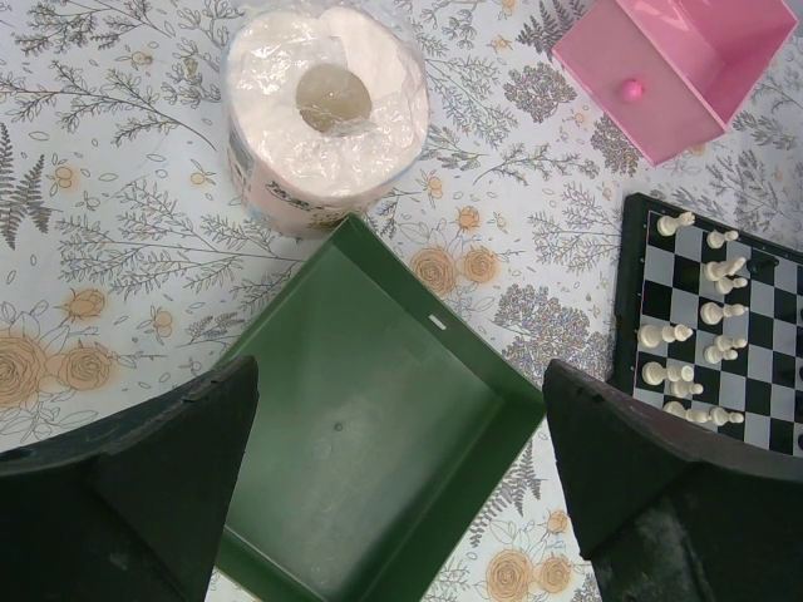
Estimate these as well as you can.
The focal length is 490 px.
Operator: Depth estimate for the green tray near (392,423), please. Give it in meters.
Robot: Around 0.350 meters.
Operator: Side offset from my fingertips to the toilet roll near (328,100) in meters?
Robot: About 0.039 meters left.
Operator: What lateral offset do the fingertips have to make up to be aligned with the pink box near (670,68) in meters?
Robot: Maybe 0.213 meters right.
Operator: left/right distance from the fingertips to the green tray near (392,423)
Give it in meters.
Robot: I'd say 0.007 meters left.
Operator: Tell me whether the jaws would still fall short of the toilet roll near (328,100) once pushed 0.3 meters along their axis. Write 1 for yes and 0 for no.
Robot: 0
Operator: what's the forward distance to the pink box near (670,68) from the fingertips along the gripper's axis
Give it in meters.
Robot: The pink box near (670,68): 0.313 meters.
